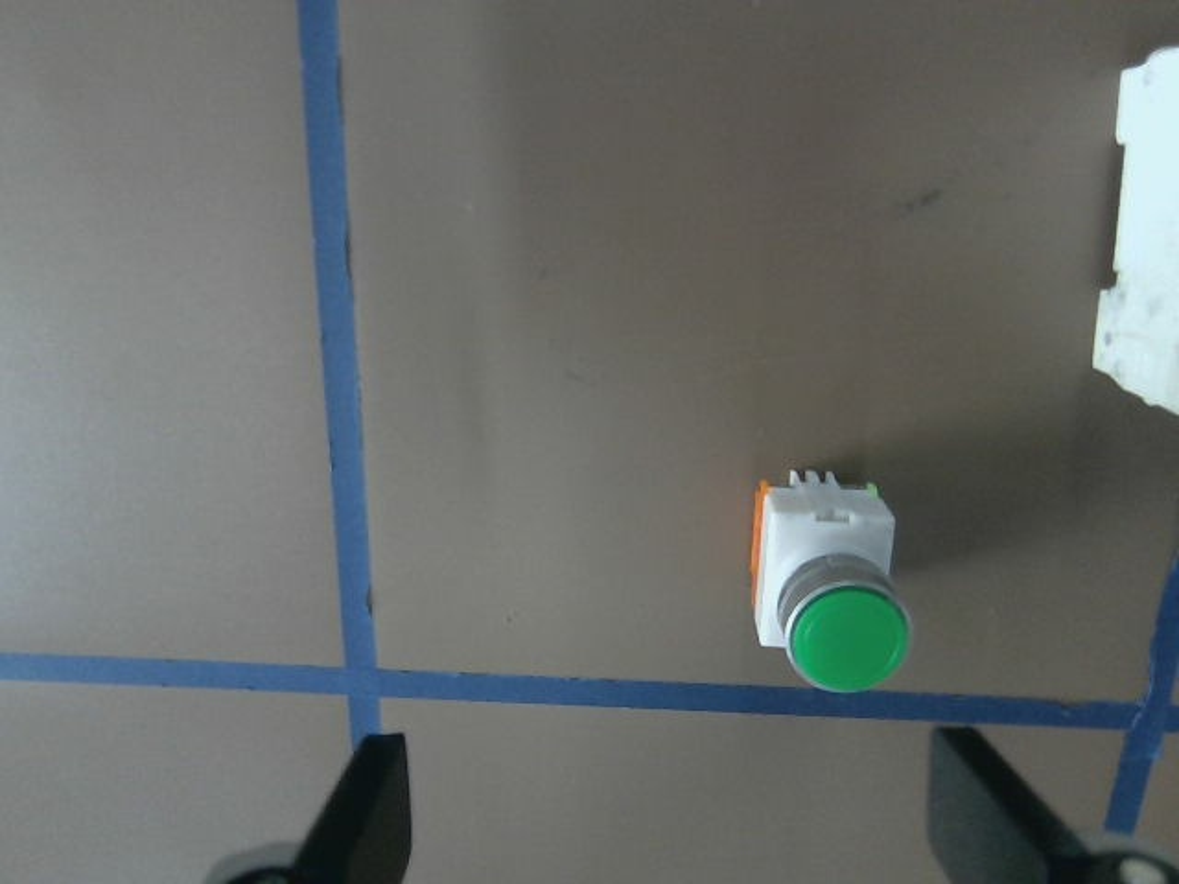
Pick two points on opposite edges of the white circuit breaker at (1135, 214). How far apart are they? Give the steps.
True size ~ 7.8 cm
Edges: (1135, 69), (1135, 395)
Size in pixels = 395 - 69 = 326 px
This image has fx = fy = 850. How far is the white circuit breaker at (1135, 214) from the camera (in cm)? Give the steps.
Depth = focal length * true size / size in pixels = 850 * 7.8 / 326 = 20.3 cm
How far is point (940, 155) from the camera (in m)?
0.21
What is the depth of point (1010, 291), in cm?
22.1
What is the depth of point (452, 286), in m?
0.23
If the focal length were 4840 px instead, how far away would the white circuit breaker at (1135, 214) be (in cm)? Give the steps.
Depth = focal length * true size / size in pixels = 4840 * 7.8 / 326 = 115.8 cm
